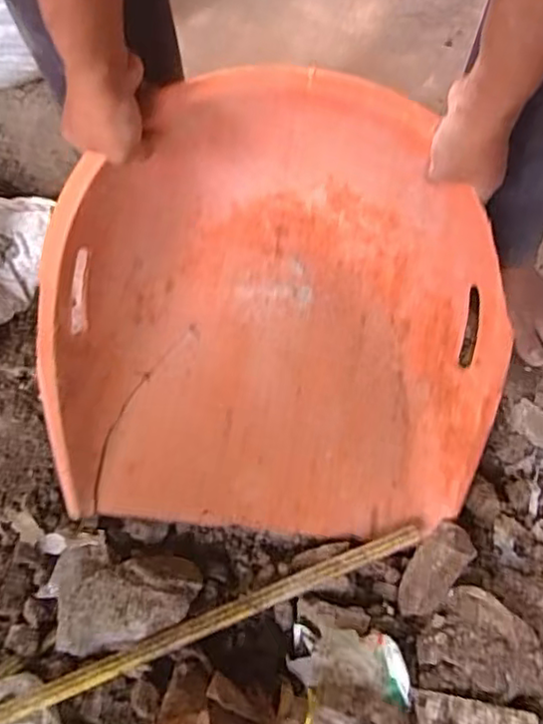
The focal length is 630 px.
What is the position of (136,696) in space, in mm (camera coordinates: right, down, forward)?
(-106, 262, 521)

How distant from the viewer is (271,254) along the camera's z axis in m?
0.698

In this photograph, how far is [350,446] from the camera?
25.13 inches

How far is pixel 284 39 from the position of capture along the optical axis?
1.024 m

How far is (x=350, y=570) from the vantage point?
57.3 centimetres

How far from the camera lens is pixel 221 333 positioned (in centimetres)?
67.7

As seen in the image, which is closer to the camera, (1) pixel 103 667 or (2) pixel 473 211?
(1) pixel 103 667

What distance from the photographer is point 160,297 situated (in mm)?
670

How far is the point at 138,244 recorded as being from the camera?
656 millimetres

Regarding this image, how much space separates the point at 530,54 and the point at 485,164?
10.8 cm

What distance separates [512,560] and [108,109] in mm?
523

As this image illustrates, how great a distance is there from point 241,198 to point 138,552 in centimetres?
38.2

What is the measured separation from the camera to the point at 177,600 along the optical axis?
0.542 metres

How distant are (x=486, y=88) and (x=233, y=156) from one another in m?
0.291

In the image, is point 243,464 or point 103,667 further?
point 243,464

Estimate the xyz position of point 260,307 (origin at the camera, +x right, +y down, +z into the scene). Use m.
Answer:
(-0.012, -0.060, 0.683)

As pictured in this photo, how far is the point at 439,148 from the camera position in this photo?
0.536m

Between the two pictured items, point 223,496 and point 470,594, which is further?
point 223,496

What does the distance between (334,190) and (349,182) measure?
0.87 inches

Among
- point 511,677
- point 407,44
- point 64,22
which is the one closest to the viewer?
point 64,22

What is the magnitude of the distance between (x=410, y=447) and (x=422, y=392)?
0.185 feet

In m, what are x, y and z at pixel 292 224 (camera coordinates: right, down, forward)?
(0.024, -0.156, 0.702)

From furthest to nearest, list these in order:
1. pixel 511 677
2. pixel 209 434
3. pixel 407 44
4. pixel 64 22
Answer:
pixel 407 44
pixel 209 434
pixel 511 677
pixel 64 22
